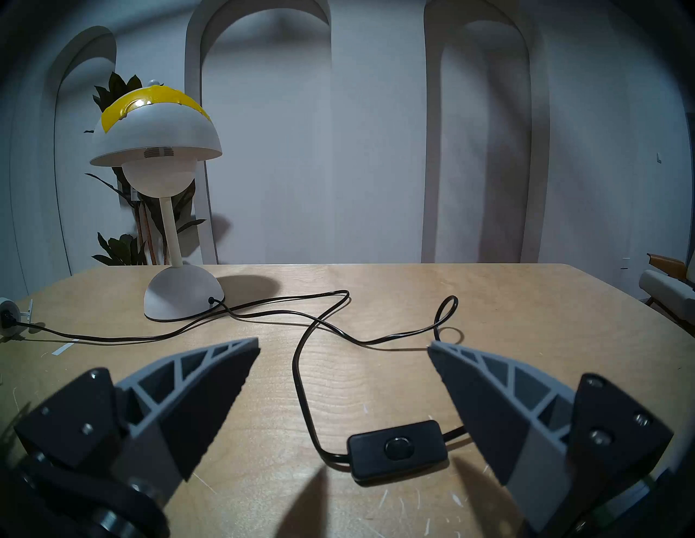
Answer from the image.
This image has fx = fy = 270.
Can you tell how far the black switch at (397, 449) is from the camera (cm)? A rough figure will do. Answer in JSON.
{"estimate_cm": 15}

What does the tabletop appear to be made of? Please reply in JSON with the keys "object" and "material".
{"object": "tabletop", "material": "wood"}

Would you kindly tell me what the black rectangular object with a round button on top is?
It appears to be an inline power switch on a cord.

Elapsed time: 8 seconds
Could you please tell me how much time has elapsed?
8 seconds

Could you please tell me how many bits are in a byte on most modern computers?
Eight bits

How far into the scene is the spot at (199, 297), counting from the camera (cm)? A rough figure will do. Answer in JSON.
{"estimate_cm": 36}

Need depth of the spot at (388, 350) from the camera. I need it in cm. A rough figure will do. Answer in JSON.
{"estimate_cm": 28}

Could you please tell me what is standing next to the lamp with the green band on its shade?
The band on the lamp's shade is actually yellow, and a leafy plant can be seen behind the lamp.

